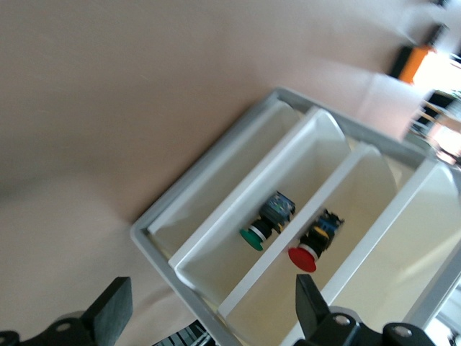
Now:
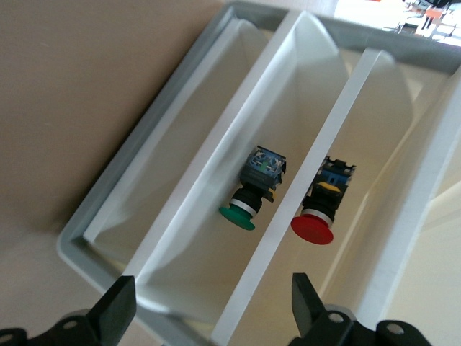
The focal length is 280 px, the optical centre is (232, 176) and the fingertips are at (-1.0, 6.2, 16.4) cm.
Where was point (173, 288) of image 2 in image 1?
[198, 277]
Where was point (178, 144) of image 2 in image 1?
[222, 180]
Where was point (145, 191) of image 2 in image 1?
[193, 208]
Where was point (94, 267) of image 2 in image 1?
[152, 249]
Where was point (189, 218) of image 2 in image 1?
[218, 232]
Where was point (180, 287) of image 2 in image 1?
[202, 278]
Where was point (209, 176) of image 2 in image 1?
[238, 207]
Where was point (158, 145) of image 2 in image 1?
[208, 178]
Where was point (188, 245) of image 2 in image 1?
[213, 251]
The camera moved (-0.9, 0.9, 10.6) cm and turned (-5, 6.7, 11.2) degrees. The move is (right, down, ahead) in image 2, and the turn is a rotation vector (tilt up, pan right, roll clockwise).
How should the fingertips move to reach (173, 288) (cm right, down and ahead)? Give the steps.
Same point in image 1: (198, 277)
Lens distortion: small
Corrected for the turn = (198, 277) rotated by (5, -6.7, -11.2) degrees = (184, 259)
Disparity in y = 259 - 288 = -29 px
Pixels from centre = 259 - 176 = 83 px
Depth = (focal length * move down - pixels from centre * move ahead) / disparity = (280 * 0.9 - 83 * 10.6) / (-29) = (252 - 879.8) / (-29) = -627.8 / (-29) = 21.6 cm
Right of the camera = (x - centre x) * depth / focal length = (173 - 232) * 21.6 / 280 = -4.6 cm
Down from the camera = (y - centre y) * depth / focal length = (288 - 176) * 21.6 / 280 = 8.6 cm
From the fingertips = (right, down, depth) - fingertips = (-4.6, 8.6, 21.6) - (-1.0, 6.2, 16.4) = (-3.6, 2.4, 5.2) cm
Between the fingers? no
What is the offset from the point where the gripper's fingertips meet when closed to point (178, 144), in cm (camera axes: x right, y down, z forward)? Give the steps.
Same point in image 1: (222, 180)
Lens distortion: small
Corrected for the turn = (222, 180) rotated by (5, -6.7, -11.2) degrees = (188, 161)
Disparity in y = 161 - 144 = 17 px
Pixels from centre = 161 - 176 = -15 px
Depth = (focal length * move down - pixels from centre * move ahead) / disparity = (280 * 0.9 - (-15) * 10.6) / 17 = (252 - (-159)) / 17 = 411 / 17 = 24.2 cm
Right of the camera = (x - centre x) * depth / focal length = (178 - 232) * 24.2 / 280 = -4.7 cm
Down from the camera = (y - centre y) * depth / focal length = (144 - 176) * 24.2 / 280 = -2.8 cm
From the fingertips = (right, down, depth) - fingertips = (-4.7, -2.8, 24.2) - (-1.0, 6.2, 16.4) = (-3.7, -9.0, 7.8) cm
Between the fingers? no
